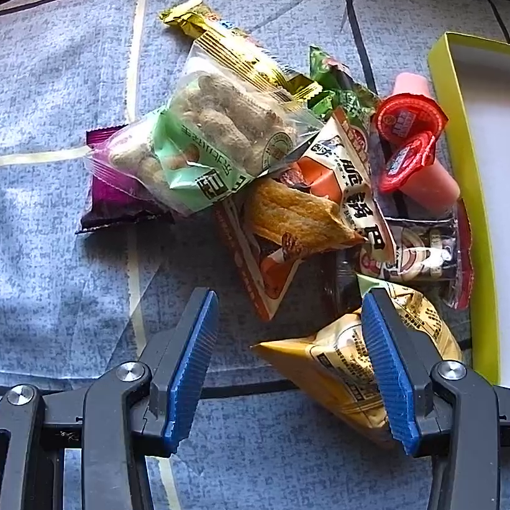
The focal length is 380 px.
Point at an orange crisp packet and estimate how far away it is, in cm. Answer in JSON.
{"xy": [295, 219], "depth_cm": 17.8}
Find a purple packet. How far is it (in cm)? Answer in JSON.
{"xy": [115, 197], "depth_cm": 19.2}
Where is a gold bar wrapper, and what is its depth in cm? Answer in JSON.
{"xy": [227, 42], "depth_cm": 22.8}
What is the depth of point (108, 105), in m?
0.23
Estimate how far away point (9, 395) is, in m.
0.06
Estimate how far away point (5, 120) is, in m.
0.22
